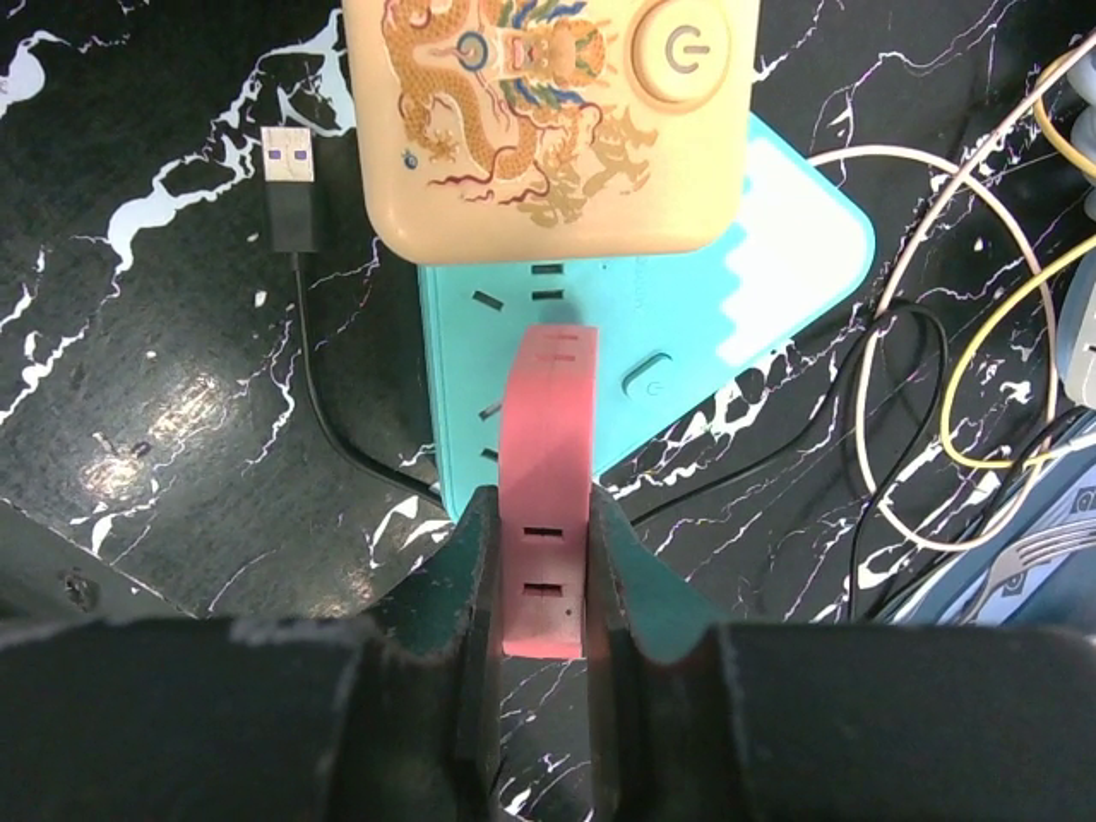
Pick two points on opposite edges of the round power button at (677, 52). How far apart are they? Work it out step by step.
Actual size ≈ 1.4 cm
Edge pixels: (634, 52), (728, 52)
Size in pixels = 728 − 634 = 94 px
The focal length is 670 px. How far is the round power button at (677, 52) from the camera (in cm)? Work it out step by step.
Depth = focal length × actual size / size in pixels = 670 × 1.4 / 94 = 10.0 cm
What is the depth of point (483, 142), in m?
0.102
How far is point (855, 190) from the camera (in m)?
0.228
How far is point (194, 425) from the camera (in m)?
0.177
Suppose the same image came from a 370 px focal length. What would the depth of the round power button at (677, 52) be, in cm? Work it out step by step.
Depth = focal length × actual size / size in pixels = 370 × 1.4 / 94 = 5.5 cm
